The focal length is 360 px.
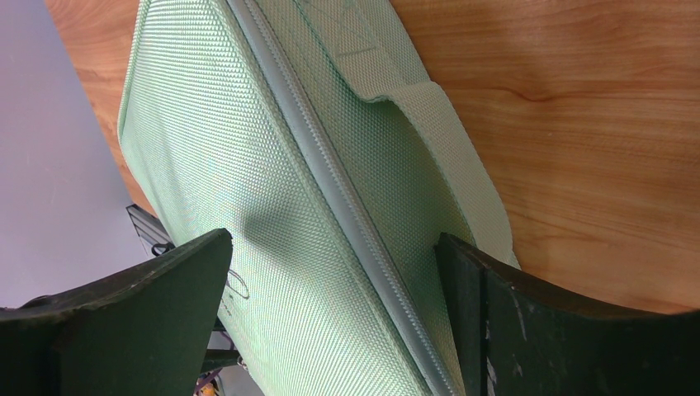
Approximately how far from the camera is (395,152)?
131 millimetres

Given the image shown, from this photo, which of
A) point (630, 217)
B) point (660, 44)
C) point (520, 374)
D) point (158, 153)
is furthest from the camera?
point (158, 153)

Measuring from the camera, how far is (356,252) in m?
0.121

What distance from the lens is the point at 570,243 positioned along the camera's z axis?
16.5 centimetres

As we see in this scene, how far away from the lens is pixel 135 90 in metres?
0.193

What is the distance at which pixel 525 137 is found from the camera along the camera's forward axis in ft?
0.522

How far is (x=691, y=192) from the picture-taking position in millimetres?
128

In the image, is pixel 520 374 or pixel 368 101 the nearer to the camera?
pixel 520 374

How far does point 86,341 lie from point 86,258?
0.859 m

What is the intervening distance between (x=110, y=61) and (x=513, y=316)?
1.915 ft

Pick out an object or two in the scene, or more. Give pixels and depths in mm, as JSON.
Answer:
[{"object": "kit", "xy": [272, 206], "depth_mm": 137}]

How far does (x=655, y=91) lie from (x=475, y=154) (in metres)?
0.064

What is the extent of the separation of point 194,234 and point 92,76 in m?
0.532

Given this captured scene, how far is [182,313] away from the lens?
10.6cm

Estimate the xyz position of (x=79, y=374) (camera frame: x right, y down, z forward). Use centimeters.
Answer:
(-5.1, 3.4, 6.6)

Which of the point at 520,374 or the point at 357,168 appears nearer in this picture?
the point at 520,374

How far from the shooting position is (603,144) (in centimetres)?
14.0

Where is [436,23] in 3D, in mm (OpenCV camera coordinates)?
(42, -81, 165)
